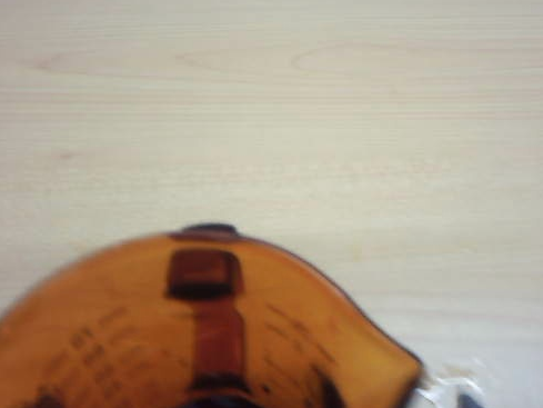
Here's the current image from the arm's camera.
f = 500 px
> which is nearer, pixel (211, 181) or pixel (12, 73)
I'd say pixel (211, 181).
> Let me know the depth of pixel (418, 106). I need it in inches.
It's about 9.3 inches away.
> From the camera, how far is pixel (521, 28), in inches?
11.7 inches or so.
> I'd like the distance from the camera to pixel (330, 115). I need it in inches.
It's 9.1 inches away.
> Guess how far pixel (522, 93) is from the lens. I need it in inches.
Pixel (522, 93) sits about 9.6 inches away.
> Range to pixel (143, 153), in inches?
I'd estimate 8.4 inches.
